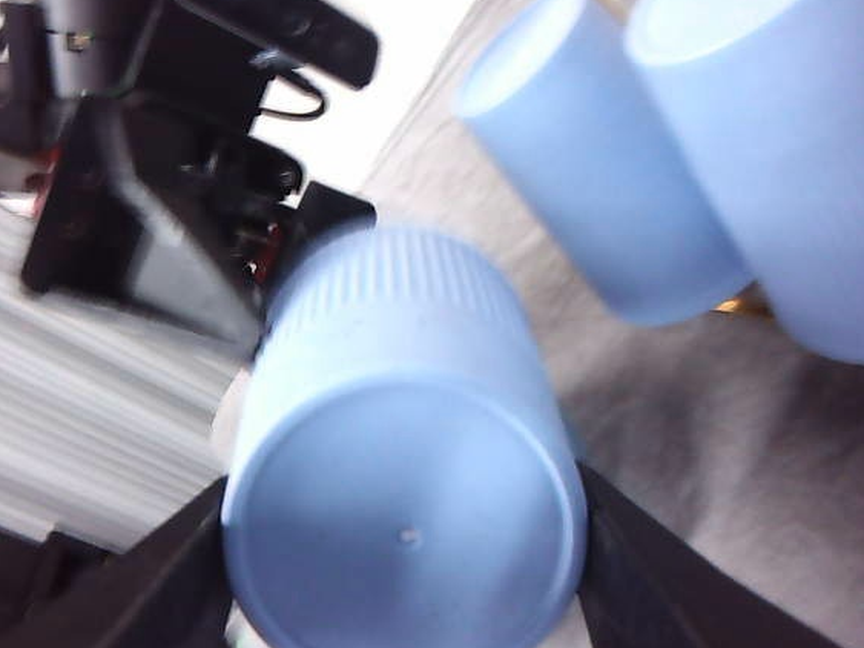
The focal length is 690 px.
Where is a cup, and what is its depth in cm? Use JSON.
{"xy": [554, 102], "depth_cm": 21.7}
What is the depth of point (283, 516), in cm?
10.5
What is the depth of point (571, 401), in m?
0.35
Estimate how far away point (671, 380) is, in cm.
30.7
